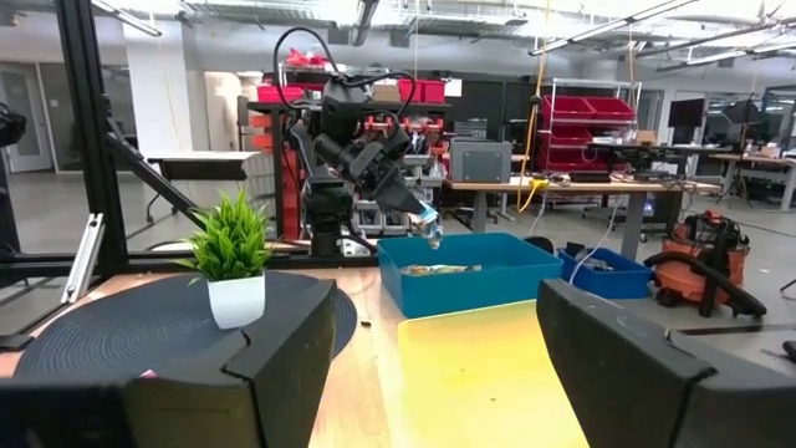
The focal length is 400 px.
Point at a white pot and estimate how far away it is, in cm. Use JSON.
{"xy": [236, 294], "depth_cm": 48.4}
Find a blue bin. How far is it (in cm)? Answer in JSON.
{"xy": [506, 275], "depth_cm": 55.4}
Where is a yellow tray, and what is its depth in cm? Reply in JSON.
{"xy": [485, 397], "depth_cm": 38.9}
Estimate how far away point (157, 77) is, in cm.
472.7
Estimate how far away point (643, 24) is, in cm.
469.5
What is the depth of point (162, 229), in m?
3.578
